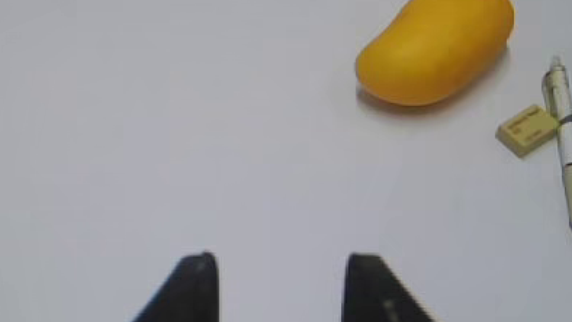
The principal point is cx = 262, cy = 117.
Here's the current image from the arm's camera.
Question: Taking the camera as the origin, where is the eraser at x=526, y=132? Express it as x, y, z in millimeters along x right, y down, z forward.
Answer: [159, 10, 432]

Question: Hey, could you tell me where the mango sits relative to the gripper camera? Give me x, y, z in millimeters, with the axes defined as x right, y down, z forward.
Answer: [115, -52, 436]

